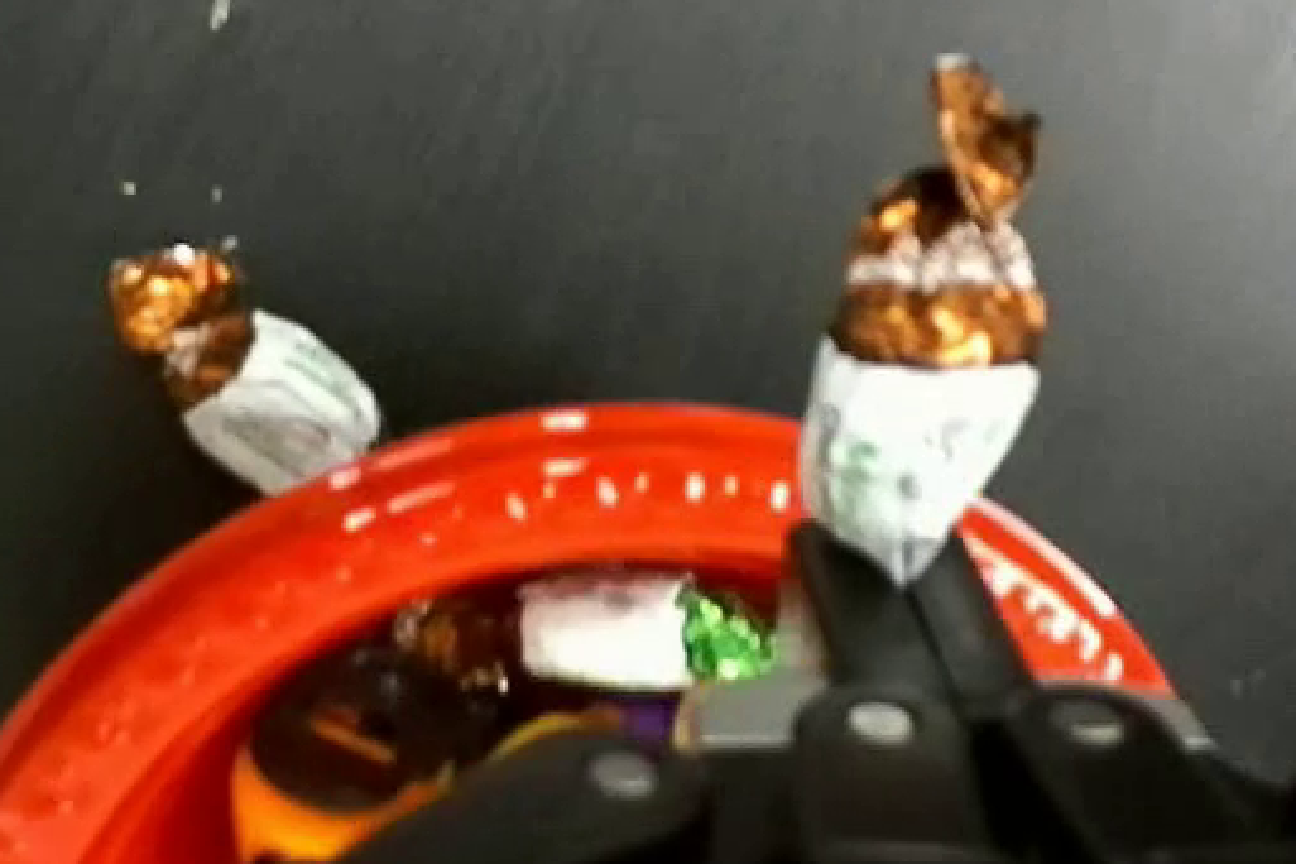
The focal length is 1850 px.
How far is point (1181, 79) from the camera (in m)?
0.269
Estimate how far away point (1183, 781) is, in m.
0.121
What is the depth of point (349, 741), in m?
0.231
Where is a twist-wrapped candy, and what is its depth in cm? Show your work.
Location: (276, 402)
Edge pixels: (184, 419), (277, 316)
Size in pixels = sqrt((277 - 184)**2 + (419 - 316)**2) = 139 px
Actual size ~ 1.8 cm
Distance = focal length * actual size / size in pixels = 1850 * 1.8 / 139 = 24.0 cm
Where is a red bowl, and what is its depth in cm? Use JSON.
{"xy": [84, 857], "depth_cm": 21.4}
